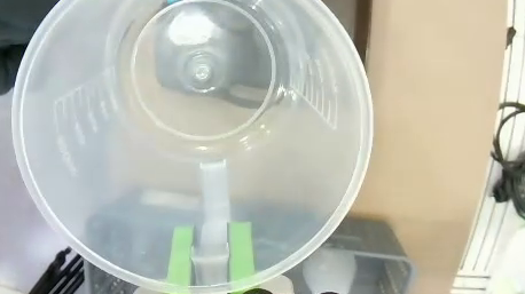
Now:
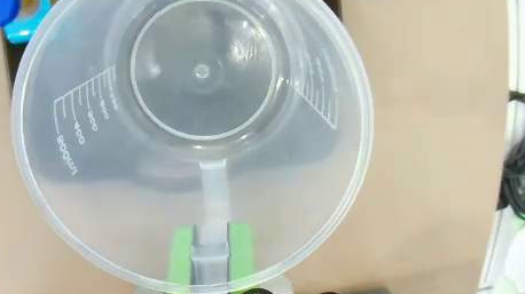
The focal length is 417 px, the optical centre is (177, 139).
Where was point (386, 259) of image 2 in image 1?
[390, 198]
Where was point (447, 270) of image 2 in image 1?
[438, 224]
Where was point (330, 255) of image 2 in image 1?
hidden
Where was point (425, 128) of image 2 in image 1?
[428, 103]
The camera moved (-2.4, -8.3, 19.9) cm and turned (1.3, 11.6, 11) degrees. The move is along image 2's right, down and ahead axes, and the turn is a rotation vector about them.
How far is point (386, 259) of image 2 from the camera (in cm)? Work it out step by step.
Match in image 1: (390, 198)
Lens distortion: too large to triangulate
Depth by eye ≈ 40.7 cm
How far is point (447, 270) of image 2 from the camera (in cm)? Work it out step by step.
Match in image 1: (438, 224)
Lens distortion: too large to triangulate
Depth by eye ≈ 41.1 cm
